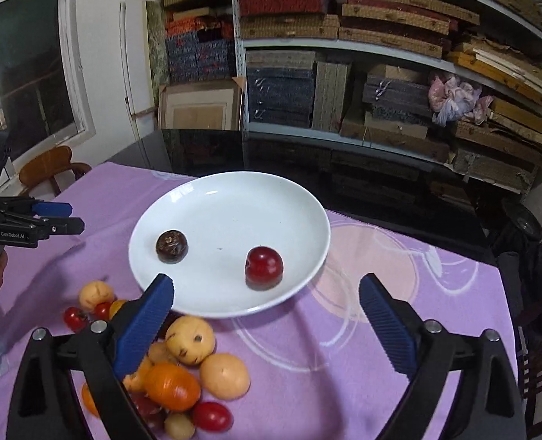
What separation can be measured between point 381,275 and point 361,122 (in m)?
1.134

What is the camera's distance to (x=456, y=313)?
213mm

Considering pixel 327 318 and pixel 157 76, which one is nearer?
pixel 327 318

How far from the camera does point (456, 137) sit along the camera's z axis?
89.0 cm

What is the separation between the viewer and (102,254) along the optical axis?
299mm

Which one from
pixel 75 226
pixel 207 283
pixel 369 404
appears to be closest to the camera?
pixel 369 404

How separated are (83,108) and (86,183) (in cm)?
102.5

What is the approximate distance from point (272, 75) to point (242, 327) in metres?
1.324

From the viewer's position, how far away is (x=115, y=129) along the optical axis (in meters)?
1.236

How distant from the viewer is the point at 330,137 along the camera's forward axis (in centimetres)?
128.5

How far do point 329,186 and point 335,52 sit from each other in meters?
0.804

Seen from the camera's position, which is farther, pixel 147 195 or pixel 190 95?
pixel 190 95

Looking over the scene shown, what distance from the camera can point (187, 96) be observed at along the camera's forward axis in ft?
4.341

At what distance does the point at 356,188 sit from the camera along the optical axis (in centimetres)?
133.9

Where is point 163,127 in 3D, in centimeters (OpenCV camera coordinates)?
(-74.7, -64.1, 146.6)

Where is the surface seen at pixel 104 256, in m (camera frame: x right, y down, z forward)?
(-0.249, 0.058, 0.296)

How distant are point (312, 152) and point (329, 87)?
394 millimetres

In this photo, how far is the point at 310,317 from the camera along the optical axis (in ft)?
0.738

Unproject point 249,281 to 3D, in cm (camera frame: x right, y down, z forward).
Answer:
(-2.4, 6.9, 26.2)

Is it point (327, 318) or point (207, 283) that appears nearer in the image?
point (327, 318)

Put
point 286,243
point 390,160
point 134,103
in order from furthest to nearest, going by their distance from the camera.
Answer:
point 134,103 → point 390,160 → point 286,243

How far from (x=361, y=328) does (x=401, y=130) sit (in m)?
1.171

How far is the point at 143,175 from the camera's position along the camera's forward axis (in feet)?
1.600
